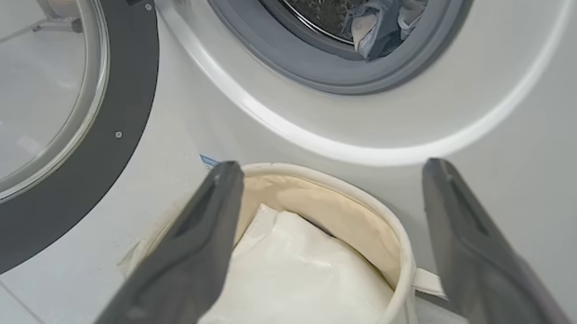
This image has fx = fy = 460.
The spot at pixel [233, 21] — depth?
0.524 m
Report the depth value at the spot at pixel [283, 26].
0.543 m
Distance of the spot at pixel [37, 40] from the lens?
0.472 m
